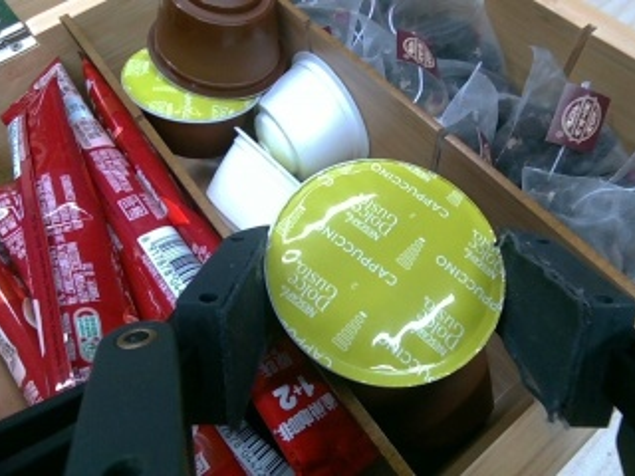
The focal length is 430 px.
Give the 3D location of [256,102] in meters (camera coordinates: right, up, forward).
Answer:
(-0.023, 0.053, 0.170)

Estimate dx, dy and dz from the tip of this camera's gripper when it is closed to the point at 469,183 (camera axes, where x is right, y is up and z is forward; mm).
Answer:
(29, 24, 17)

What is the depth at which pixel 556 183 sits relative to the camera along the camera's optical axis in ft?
0.476

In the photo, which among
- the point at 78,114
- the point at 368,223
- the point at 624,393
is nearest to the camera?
the point at 624,393

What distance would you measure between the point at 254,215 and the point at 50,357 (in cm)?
7.3

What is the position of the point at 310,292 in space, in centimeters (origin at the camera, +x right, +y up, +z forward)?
(-0.1, -1.0, 8.0)

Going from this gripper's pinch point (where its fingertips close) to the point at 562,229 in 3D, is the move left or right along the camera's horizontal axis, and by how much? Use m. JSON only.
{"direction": "right", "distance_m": 0.047}

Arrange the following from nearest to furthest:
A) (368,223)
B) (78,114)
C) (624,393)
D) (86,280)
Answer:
(624,393) < (368,223) < (86,280) < (78,114)

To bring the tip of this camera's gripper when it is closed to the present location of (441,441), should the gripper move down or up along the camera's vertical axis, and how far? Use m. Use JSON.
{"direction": "down", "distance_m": 0.049}

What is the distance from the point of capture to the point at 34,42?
6.99 inches

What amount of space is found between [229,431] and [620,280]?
10.9 cm

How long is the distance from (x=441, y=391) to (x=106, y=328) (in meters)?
0.086

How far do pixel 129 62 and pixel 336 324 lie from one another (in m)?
0.146

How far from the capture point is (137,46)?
0.191m

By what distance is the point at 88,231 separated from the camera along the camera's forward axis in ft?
0.403

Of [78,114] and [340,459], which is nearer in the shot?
[340,459]

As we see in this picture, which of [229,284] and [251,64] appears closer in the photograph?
[229,284]

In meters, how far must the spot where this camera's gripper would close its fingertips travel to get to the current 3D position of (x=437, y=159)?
0.046

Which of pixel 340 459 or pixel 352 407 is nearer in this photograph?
pixel 352 407

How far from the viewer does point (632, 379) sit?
6.1 cm

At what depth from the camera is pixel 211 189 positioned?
164 millimetres

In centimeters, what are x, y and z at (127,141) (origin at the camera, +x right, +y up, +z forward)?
(-6.6, 3.4, 15.6)

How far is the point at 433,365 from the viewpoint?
0.075 meters

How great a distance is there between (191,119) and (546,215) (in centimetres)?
12.4

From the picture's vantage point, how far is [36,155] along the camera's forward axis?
13.6 cm

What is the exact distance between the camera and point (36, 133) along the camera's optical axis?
14.0 cm

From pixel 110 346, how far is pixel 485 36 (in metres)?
0.170
